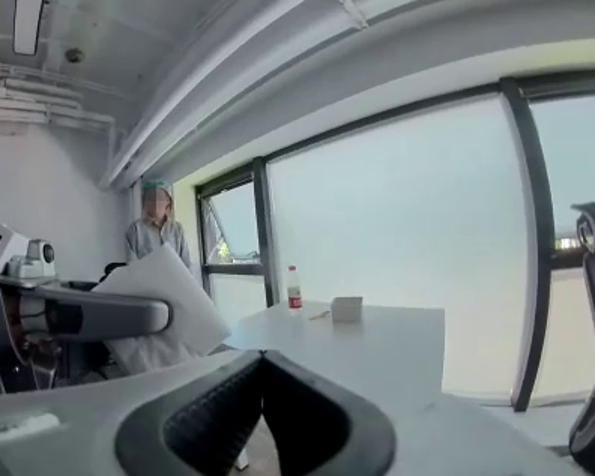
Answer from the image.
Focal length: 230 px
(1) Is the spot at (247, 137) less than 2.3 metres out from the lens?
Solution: yes
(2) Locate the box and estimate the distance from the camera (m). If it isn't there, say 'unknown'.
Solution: (347, 310), 0.88 metres
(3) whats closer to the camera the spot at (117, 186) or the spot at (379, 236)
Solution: the spot at (379, 236)
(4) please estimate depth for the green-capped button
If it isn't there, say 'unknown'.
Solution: unknown
